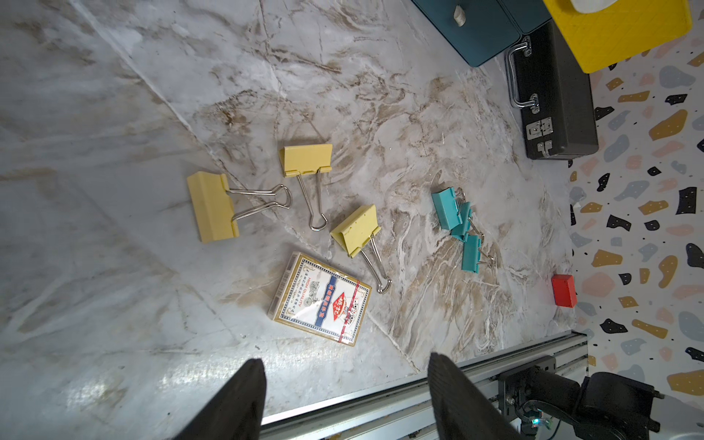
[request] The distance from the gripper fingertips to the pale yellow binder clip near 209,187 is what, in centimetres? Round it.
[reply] 16 cm
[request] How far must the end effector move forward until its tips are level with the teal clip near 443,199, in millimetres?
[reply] 245 mm
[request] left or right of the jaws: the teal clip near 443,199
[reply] right
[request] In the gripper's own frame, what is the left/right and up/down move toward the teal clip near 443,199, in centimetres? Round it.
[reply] 13 cm right, 3 cm down
